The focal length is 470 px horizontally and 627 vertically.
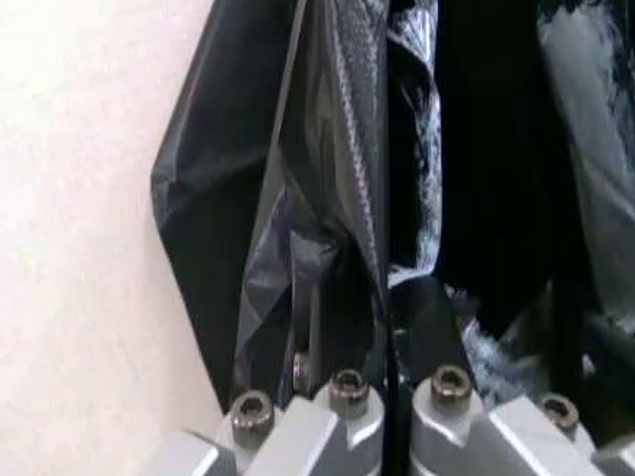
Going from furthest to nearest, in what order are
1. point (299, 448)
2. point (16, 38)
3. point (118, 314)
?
1. point (118, 314)
2. point (16, 38)
3. point (299, 448)

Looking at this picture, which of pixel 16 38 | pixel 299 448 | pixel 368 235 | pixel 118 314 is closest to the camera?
pixel 299 448

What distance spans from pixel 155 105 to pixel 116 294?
80 millimetres

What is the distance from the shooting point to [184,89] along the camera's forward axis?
0.225 metres

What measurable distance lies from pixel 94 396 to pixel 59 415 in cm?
2.1

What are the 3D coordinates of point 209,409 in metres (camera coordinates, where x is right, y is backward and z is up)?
(-0.067, -0.293, -0.080)

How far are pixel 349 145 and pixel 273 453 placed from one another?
58mm

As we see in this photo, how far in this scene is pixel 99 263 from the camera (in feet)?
0.821

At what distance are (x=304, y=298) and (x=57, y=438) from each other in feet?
0.707

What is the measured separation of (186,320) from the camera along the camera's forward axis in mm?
272

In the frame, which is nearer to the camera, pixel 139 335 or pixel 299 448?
pixel 299 448

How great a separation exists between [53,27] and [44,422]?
16.2 centimetres

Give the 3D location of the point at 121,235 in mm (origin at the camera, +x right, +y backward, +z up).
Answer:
(-102, -249, 1)

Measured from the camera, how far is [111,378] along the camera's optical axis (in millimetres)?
270

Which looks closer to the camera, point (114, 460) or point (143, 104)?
point (143, 104)

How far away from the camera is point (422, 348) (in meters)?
0.107

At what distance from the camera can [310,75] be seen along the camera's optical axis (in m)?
0.131

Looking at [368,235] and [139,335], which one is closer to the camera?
[368,235]

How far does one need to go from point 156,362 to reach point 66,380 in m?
0.048

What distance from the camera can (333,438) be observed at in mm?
80

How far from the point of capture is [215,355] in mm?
257

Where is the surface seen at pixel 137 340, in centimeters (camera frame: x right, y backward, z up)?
(-10.1, -26.7, -4.4)

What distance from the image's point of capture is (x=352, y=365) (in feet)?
0.337
